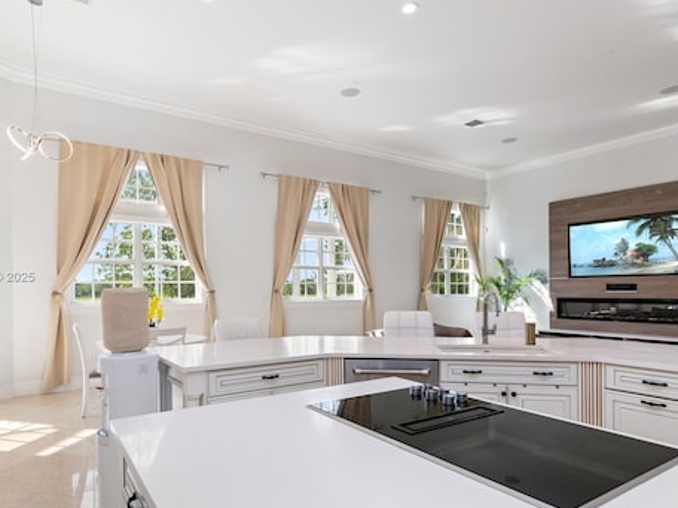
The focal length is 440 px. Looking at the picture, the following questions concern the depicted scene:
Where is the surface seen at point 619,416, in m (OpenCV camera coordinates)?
(1.57, 0.92, 2.48)

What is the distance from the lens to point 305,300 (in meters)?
6.56

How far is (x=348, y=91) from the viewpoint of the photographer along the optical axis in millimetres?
5222

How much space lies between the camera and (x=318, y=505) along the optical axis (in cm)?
80

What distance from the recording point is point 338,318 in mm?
6846

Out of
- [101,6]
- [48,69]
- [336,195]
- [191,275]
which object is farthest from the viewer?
[336,195]

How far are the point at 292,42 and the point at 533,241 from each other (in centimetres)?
581

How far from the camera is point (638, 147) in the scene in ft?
22.4

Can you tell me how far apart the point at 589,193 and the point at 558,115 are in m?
1.99

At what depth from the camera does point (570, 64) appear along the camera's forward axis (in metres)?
4.68

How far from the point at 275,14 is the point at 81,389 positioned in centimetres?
441

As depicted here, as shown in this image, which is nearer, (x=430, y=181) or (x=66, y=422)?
(x=66, y=422)

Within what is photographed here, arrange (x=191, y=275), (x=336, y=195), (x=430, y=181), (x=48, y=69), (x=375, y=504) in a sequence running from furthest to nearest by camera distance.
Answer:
(x=430, y=181) → (x=336, y=195) → (x=191, y=275) → (x=48, y=69) → (x=375, y=504)

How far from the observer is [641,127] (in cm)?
647

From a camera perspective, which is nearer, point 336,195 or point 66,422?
point 66,422

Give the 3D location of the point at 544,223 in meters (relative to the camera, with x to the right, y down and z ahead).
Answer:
(3.60, -0.51, 7.90)

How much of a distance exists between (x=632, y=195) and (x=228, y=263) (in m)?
6.01

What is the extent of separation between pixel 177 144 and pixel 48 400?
330 cm

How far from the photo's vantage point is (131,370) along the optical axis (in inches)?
86.1

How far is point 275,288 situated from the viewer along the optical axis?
6.13m

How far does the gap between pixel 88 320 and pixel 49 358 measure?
56 centimetres

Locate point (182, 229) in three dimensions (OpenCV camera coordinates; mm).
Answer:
(-1961, -296, 5382)

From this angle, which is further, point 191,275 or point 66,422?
point 191,275
